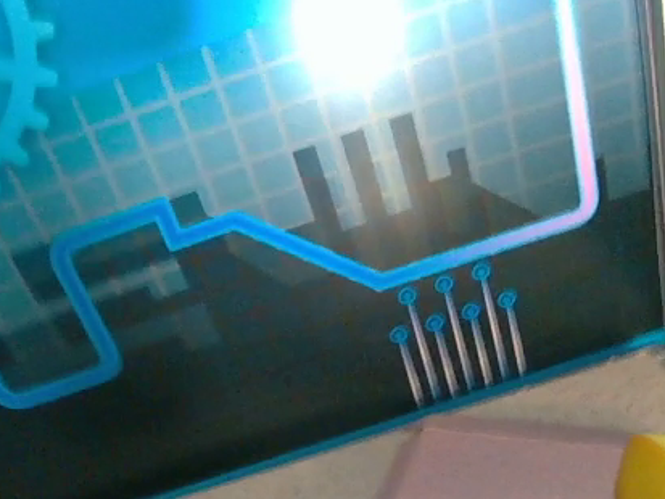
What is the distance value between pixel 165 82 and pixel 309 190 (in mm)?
151

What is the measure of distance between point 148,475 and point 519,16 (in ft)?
1.842

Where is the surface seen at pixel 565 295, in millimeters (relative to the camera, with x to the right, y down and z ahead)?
(228, 45, 632)

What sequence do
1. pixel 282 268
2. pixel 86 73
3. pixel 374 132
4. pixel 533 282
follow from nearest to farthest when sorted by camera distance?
pixel 86 73, pixel 374 132, pixel 282 268, pixel 533 282

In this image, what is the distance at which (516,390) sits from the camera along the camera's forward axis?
640mm

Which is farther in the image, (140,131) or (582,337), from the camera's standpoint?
(582,337)

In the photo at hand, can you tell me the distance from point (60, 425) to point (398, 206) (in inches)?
15.49

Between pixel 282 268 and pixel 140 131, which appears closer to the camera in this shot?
pixel 140 131

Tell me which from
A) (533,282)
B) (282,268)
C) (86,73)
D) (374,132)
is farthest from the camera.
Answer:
(533,282)

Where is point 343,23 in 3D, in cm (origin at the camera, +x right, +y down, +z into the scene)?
(0.9, -17.8, 49.1)

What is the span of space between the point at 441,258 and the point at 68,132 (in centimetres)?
34.6

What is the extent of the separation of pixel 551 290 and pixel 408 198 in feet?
0.590

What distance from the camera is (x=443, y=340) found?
0.633 m

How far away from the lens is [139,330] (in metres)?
0.581

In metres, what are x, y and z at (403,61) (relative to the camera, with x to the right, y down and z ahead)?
(0.057, -0.152, 0.511)

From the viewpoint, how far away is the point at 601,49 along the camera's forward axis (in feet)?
1.739

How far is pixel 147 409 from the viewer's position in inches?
24.30

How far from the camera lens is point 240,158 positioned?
1.731 feet

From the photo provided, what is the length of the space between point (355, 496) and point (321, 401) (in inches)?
4.32

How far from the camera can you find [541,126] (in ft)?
1.813

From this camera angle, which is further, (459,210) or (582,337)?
(582,337)

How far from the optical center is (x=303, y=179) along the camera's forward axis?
21.39 inches

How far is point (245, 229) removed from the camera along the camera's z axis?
554 mm
